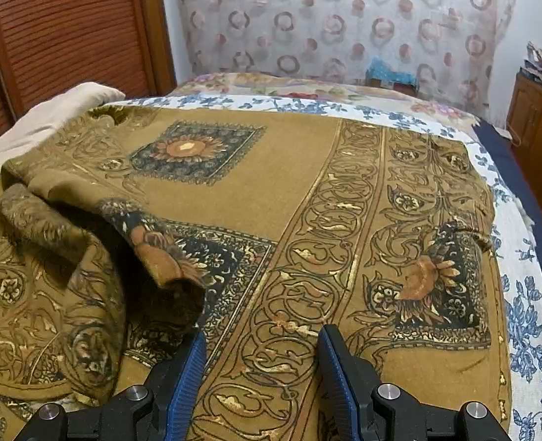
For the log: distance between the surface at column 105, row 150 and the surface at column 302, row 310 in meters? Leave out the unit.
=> 0.182
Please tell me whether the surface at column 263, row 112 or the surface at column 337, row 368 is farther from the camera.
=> surface at column 263, row 112
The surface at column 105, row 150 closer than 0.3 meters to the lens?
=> Yes
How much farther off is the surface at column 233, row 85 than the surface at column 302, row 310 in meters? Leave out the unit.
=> 1.189
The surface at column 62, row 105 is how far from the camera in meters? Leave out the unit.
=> 0.370
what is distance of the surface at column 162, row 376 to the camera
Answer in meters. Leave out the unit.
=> 0.079
